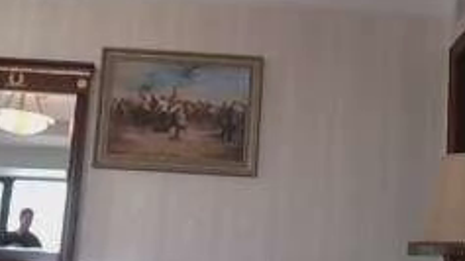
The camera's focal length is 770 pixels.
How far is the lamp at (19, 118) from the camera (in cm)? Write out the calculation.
Actual span: about 22.4 cm
Opposite edges: (2, 130), (41, 103)
Span in the image = sqrt((41 - 2)^2 + (130 - 103)^2) = 47 px
Depth = focal length * actual span / span in the image = 770 * 22.4 / 47 = 367.0 cm
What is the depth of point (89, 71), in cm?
372.0
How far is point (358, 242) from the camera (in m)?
3.68
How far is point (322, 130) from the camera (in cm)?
377.6
